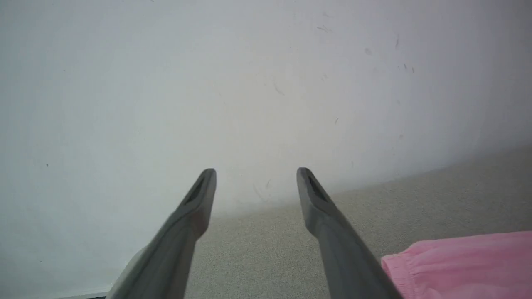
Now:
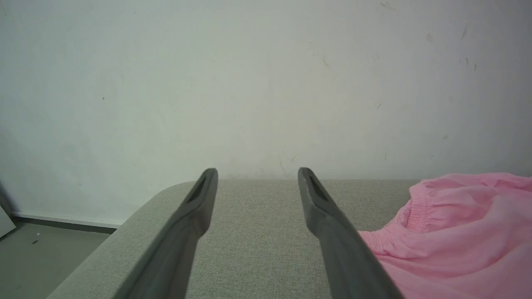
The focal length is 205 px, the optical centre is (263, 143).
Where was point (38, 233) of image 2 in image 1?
out of view
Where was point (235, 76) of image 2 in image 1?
[190, 116]
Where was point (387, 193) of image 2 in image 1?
[363, 206]
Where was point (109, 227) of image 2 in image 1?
[84, 298]
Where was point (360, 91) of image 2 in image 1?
[317, 109]
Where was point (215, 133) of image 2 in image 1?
[182, 176]
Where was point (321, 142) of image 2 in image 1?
[291, 163]
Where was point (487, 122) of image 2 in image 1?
[433, 115]
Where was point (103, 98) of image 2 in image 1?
[46, 164]
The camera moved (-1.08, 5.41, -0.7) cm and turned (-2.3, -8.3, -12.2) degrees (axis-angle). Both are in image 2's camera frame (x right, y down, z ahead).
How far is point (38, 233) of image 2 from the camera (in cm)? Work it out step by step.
In image 1: out of view, so can't triangulate
Depth by eye: about 94.2 cm
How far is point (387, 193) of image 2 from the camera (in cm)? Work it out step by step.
In image 1: (363, 206)
Lens distortion: small
With the camera's turn undone = (363, 206) rotated by (2.3, 8.3, 12.2) degrees = (384, 226)
Shift in y = 226 - 193 = 33 px
Pixels from centre = 226 - 143 = 83 px
Depth = (focal length * move down - pixels from centre * move ahead) / shift = (205 * 5.41 - 83 * (-0.7)) / 33 = (1109.05 - (-58.1)) / 33 = 1167.15 / 33 = 35.4 cm
